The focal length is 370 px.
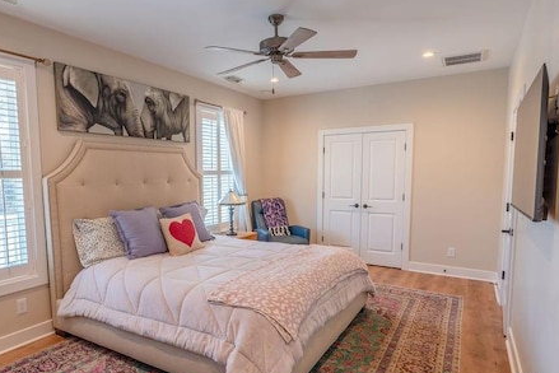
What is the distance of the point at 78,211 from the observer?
119 inches

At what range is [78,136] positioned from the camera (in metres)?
3.14

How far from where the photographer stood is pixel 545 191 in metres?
1.90

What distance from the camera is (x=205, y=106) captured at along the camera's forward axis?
474 centimetres

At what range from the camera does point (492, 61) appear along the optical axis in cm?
440

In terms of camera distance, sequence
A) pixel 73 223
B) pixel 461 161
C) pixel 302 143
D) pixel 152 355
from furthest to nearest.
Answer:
1. pixel 302 143
2. pixel 461 161
3. pixel 73 223
4. pixel 152 355

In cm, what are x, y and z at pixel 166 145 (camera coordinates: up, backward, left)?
(46, -409, 132)

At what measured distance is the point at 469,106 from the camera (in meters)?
4.82

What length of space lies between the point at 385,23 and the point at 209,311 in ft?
8.74

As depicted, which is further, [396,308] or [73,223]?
[396,308]

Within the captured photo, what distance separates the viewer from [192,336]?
2104mm

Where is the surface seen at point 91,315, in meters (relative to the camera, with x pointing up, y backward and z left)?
(-0.98, -2.59, 1.44)

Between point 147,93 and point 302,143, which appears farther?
point 302,143

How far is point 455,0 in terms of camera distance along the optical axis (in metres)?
2.85

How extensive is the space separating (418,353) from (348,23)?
2.65 meters

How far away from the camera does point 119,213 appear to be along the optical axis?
315 cm

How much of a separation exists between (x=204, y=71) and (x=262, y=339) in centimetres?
338

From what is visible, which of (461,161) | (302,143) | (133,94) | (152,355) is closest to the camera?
(152,355)

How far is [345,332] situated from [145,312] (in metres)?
1.69

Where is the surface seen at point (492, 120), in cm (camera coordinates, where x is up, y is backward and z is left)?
(77, -471, -248)

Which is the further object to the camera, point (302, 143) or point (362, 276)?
point (302, 143)

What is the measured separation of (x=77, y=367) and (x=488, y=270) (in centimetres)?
464

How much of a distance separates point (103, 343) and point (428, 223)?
4.18 m
